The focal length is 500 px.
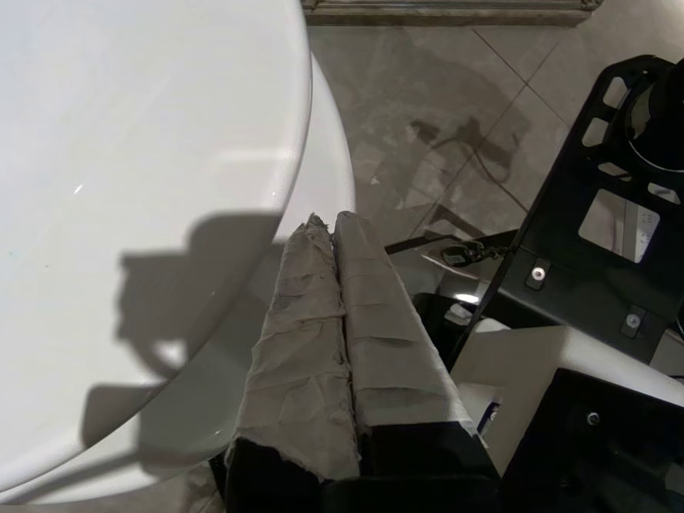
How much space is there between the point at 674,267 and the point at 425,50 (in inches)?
23.57

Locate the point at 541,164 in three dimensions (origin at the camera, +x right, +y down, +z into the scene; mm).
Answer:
(376, -175, 1003)

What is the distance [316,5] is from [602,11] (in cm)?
61.9

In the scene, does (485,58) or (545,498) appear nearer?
(545,498)

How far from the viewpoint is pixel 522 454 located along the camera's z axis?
23.0 centimetres

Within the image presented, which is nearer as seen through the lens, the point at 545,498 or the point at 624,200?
the point at 545,498

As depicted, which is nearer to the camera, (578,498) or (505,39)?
(578,498)

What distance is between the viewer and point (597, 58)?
105.8cm

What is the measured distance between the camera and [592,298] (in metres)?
0.479

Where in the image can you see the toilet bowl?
(22, 208)

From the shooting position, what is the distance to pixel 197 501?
77.6cm

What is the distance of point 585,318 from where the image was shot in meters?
0.476

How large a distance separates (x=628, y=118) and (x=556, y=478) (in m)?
0.379

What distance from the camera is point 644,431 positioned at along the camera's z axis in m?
0.216

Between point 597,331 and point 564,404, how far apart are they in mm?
278

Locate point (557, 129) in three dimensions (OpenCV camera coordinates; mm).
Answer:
(411, -244, 1016)

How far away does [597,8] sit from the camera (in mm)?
1064

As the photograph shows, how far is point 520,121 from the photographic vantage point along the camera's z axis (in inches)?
39.03
